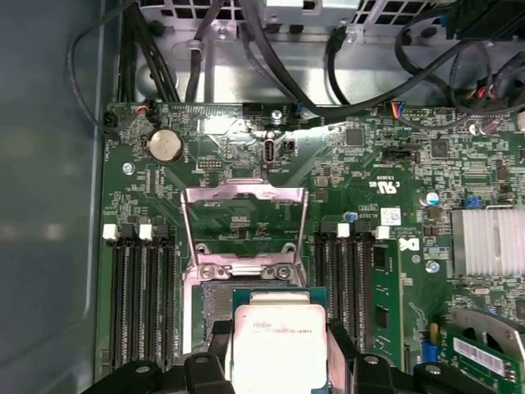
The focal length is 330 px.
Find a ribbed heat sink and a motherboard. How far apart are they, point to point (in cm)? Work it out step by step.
Ribbed heat sink: pixel (488, 241), depth ≈ 20.0 cm
Motherboard: pixel (247, 135), depth ≈ 21.2 cm
Difference in the image plane ≈ 16.5 cm
Depth difference = 21.2 - 20.0 = 1.2 cm
Distance = √(difference in the image plane² + depth difference²) = √(16.5² + 1.2²) = 16.5 cm
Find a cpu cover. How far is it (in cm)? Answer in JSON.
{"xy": [267, 192], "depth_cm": 20.8}
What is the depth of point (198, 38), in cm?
23.0
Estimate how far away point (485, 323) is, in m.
0.160
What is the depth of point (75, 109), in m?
0.178
